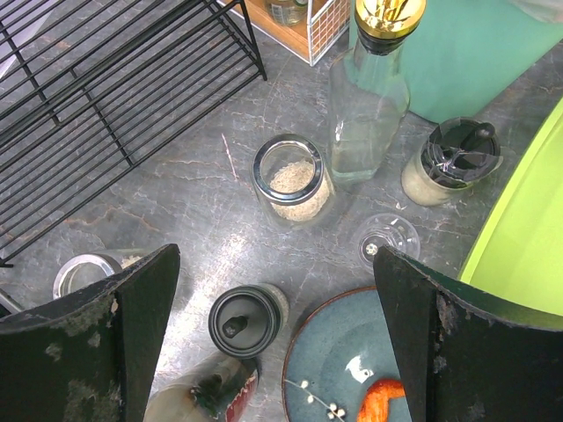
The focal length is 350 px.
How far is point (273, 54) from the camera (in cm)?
46.6
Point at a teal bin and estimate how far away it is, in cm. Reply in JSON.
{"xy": [470, 47], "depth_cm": 27.5}
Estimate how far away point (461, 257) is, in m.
0.392
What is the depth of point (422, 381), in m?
0.101
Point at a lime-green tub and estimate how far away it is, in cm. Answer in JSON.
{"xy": [515, 261], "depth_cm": 38.2}
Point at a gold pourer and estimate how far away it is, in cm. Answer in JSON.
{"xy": [388, 19], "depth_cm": 17.0}
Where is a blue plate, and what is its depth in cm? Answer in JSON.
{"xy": [340, 351], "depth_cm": 38.0}
